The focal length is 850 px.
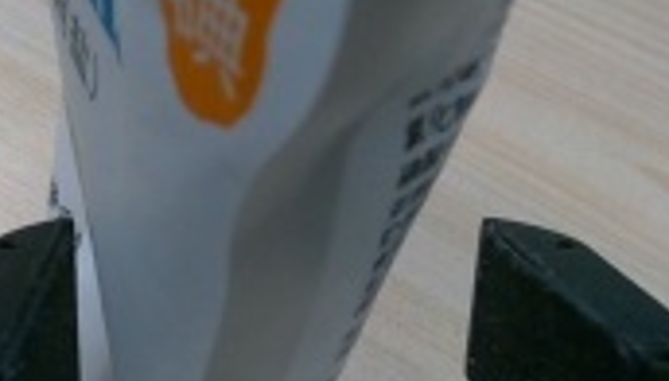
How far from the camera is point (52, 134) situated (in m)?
0.177

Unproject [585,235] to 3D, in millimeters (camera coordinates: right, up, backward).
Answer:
(55, -10, -198)

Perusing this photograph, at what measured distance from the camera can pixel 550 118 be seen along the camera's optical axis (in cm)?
22.3

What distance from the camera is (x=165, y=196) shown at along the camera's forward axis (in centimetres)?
7.6

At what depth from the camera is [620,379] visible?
76 mm

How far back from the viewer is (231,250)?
0.250ft

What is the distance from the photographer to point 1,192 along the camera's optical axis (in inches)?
6.44

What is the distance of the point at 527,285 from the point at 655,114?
0.159 metres

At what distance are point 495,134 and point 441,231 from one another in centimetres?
3.8

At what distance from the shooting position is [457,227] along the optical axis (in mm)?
190

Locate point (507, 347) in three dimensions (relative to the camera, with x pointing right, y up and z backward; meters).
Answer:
(0.018, -0.017, -0.095)

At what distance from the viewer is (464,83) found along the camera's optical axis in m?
0.074

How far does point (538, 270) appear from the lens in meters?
0.090

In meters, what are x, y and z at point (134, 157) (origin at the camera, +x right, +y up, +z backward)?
(-0.018, 0.003, -0.075)
